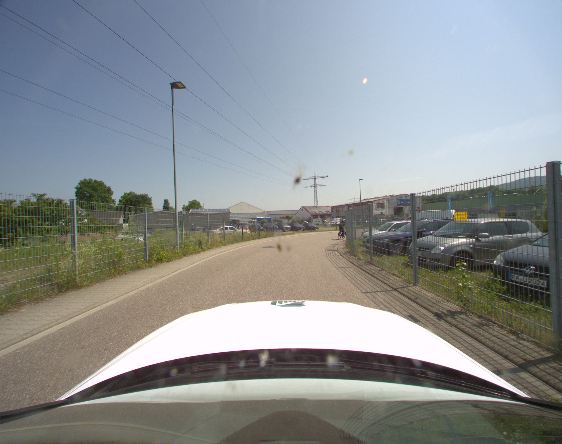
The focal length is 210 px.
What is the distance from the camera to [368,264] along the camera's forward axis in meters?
7.23

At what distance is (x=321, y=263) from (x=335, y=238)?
1134 centimetres

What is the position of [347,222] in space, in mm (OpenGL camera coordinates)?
(3374, -113, -11352)

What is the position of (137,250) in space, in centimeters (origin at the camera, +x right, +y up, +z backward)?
(-526, -106, -748)

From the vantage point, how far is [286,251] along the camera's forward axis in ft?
36.8

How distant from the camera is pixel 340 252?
10477 millimetres

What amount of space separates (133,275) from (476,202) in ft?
328

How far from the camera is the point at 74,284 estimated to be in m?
4.94

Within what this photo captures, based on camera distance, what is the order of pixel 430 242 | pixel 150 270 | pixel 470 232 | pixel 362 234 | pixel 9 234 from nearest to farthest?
1. pixel 470 232
2. pixel 430 242
3. pixel 150 270
4. pixel 362 234
5. pixel 9 234

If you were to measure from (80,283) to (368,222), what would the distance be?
8.27 m

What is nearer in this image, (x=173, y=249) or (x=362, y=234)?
(x=362, y=234)

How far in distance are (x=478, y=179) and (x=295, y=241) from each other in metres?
13.5

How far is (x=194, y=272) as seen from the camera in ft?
21.6

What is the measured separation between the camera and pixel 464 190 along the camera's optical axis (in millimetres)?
3422

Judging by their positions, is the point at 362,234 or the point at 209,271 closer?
the point at 209,271

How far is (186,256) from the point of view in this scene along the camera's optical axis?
950 cm

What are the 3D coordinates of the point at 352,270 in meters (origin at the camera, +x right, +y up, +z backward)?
(2.09, -1.54, -6.54)

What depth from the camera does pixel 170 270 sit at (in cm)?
670

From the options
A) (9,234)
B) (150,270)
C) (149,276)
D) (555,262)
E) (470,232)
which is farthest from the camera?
(9,234)

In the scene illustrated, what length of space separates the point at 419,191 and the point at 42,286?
815cm

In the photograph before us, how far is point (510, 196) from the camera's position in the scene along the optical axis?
66122 mm

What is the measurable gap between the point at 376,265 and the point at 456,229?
3581mm

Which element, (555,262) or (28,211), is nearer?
(555,262)
